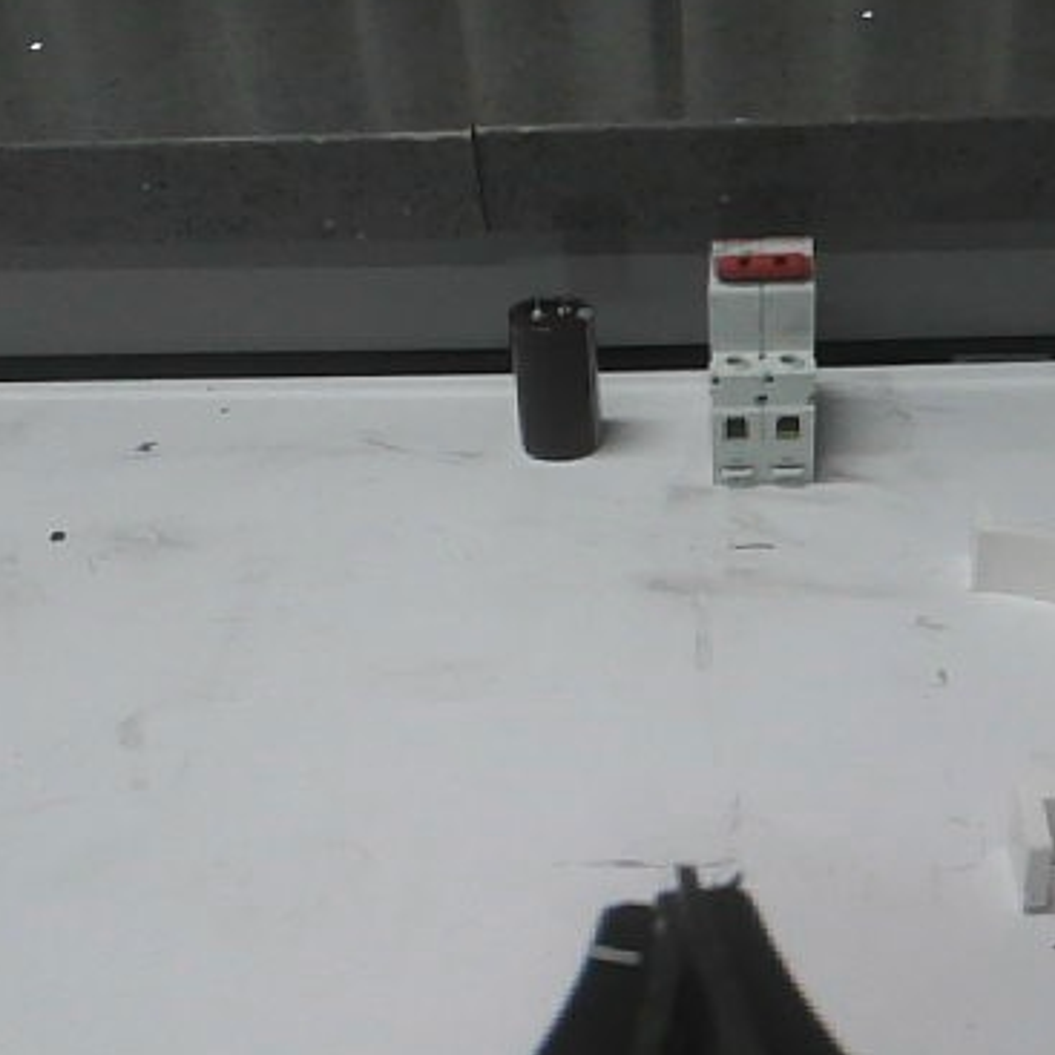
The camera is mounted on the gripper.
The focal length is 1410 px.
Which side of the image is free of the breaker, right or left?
Left.

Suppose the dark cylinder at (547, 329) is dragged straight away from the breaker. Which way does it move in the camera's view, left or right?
Left.

